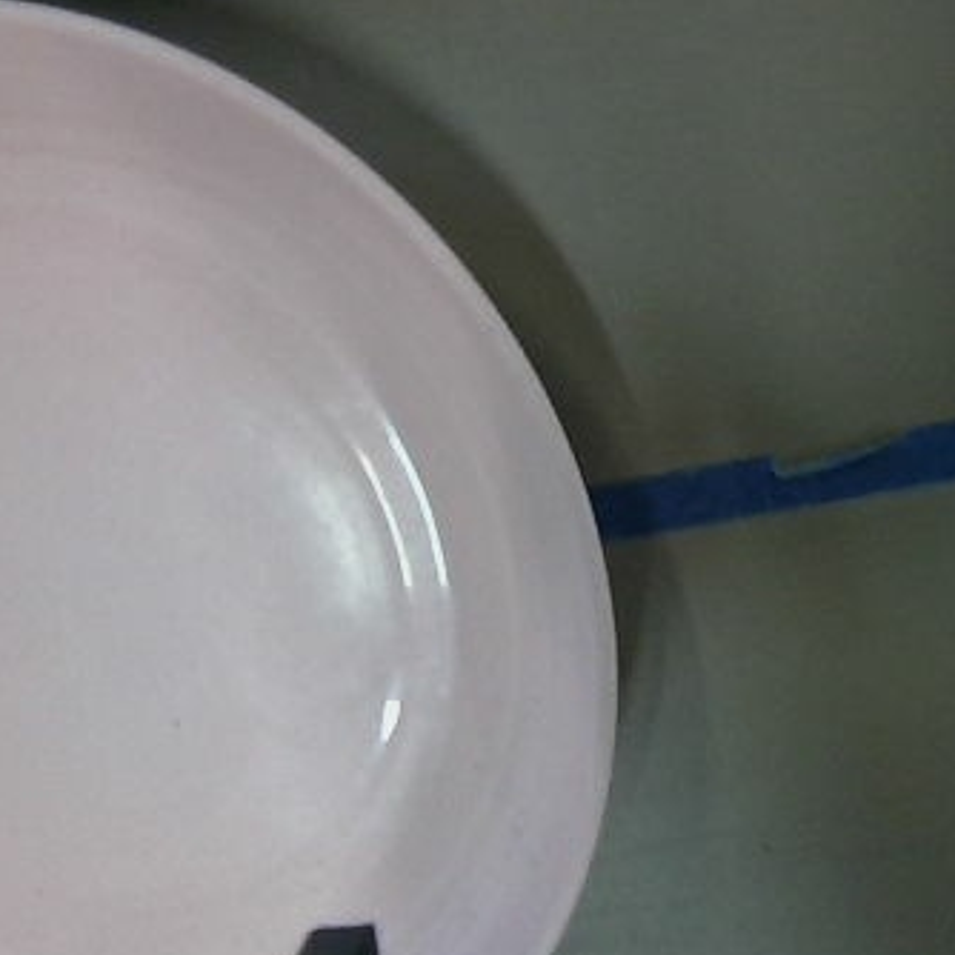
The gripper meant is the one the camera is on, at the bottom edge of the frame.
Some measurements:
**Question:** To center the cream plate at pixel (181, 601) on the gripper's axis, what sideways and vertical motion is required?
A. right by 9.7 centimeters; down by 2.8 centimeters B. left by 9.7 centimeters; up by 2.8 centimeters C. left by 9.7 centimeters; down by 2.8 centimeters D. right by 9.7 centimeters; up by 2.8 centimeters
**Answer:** B

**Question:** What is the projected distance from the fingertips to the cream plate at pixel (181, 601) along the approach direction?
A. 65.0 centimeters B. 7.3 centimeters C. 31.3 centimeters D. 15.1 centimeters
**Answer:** B

